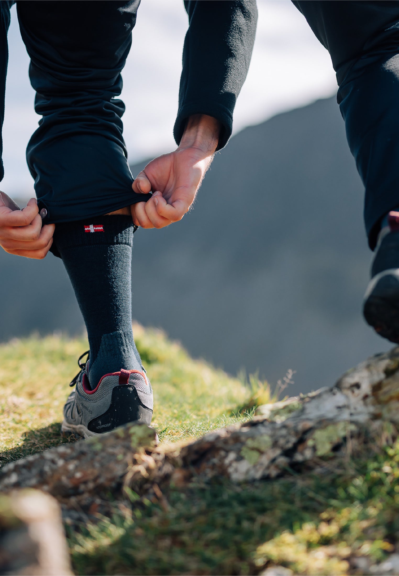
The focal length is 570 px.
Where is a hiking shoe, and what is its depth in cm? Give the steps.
Pixel: (107, 401)
Edge pixels: (64, 414), (151, 390)
Span in the image = sqrt((151 - 64)**2 + (414 - 390)**2) = 90 px
True span ~ 12.3 cm
Distance from the camera = focal length * true span / span in the image = 570 * 12.3 / 90 = 77.9 cm
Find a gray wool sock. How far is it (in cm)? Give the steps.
Pixel: (103, 288)
Edge pixels: (92, 219), (115, 371)
Span in the image = sqrt((115 - 92)**2 + (371 - 219)**2) = 154 px
True span ~ 21.7 cm
Distance from the camera = focal length * true span / span in the image = 570 * 21.7 / 154 = 80.3 cm
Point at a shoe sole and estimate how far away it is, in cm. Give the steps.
Pixel: (85, 431)
Edge pixels: (61, 428), (158, 438)
Span in the image = sqrt((158 - 61)**2 + (438 - 428)**2) = 98 px
True span ~ 14.3 cm
Distance from the camera = focal length * true span / span in the image = 570 * 14.3 / 98 = 83.2 cm
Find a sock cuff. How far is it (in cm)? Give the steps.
Pixel: (94, 232)
Edge pixels: (53, 237), (135, 227)
Span in the image = sqrt((135 - 53)**2 + (237 - 227)**2) = 83 px
True span ~ 11.7 cm
Distance from the camera = focal length * true span / span in the image = 570 * 11.7 / 83 = 80.3 cm
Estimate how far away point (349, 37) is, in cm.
72.7
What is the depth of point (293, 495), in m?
0.534
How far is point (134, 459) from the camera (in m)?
0.577
